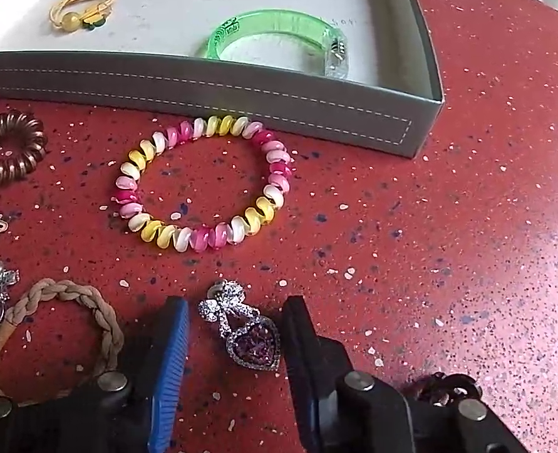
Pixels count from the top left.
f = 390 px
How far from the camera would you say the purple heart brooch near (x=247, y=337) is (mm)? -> 123mm
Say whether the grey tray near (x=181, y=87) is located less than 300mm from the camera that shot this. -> yes
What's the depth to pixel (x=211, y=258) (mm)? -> 140mm
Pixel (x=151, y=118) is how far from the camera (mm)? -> 171mm
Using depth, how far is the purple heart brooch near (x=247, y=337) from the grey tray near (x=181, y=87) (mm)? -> 106mm
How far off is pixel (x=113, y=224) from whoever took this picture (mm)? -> 142mm
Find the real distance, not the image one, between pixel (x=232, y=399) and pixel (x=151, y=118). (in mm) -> 129mm
